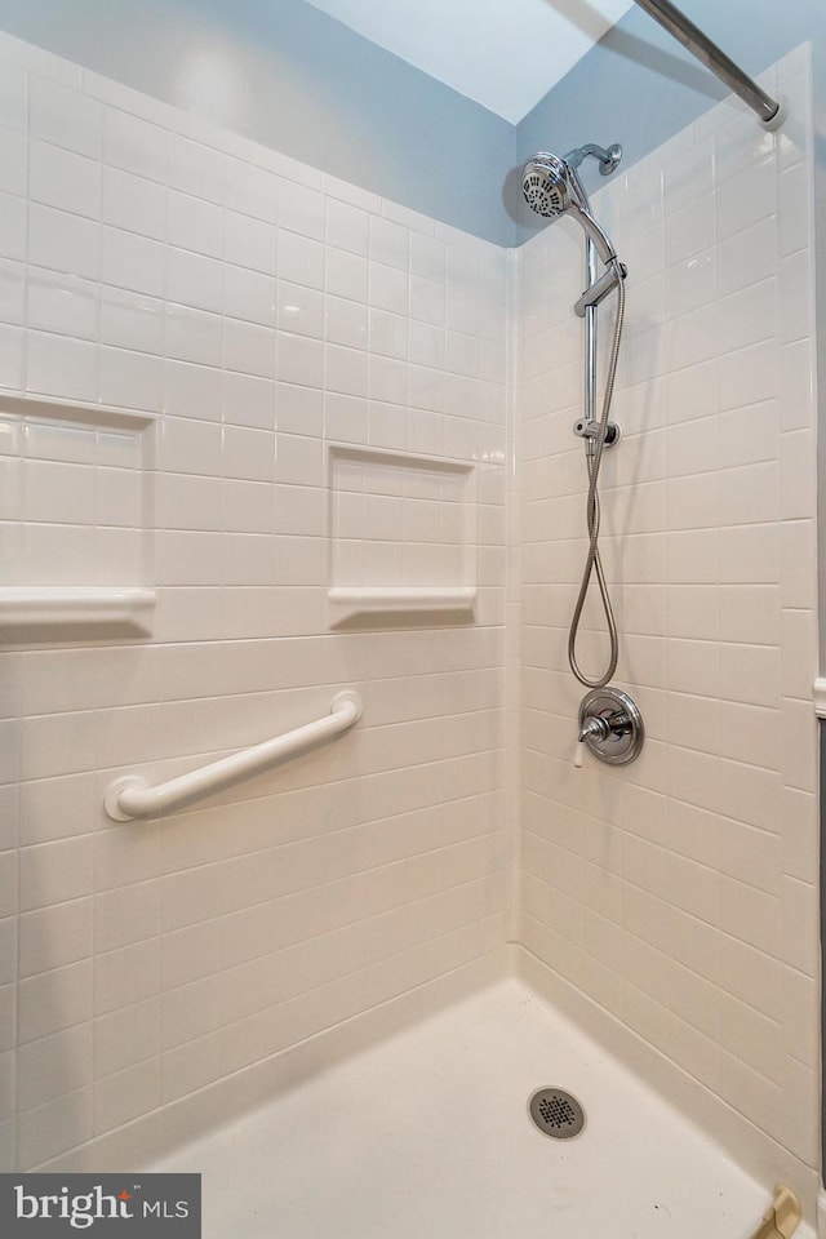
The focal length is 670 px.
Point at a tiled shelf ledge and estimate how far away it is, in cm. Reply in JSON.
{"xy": [399, 600], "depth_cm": 121.1}
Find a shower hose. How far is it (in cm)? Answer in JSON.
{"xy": [591, 514], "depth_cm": 117.2}
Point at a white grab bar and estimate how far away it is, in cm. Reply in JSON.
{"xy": [225, 769], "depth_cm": 102.0}
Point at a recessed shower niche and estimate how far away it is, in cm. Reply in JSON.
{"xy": [400, 533], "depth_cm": 123.4}
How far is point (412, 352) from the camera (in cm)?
123.5
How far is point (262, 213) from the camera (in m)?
1.08
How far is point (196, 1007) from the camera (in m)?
1.06
